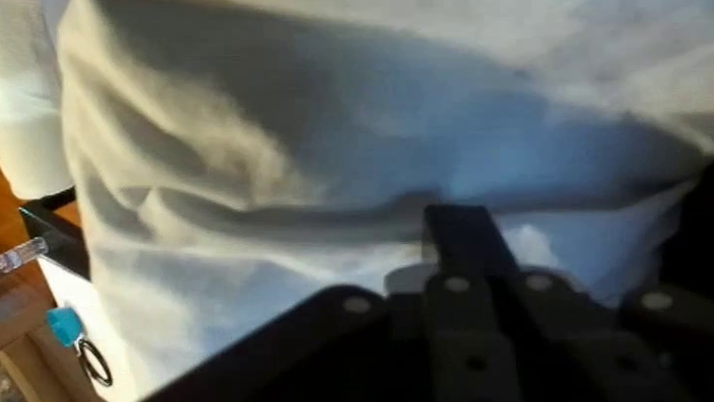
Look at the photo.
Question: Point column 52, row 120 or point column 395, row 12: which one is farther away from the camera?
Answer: point column 52, row 120

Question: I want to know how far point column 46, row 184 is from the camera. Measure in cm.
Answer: 173.0

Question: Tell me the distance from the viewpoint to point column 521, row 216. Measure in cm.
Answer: 18.1

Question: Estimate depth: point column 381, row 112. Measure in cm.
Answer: 15.7

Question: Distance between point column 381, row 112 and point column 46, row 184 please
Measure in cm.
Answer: 174.7

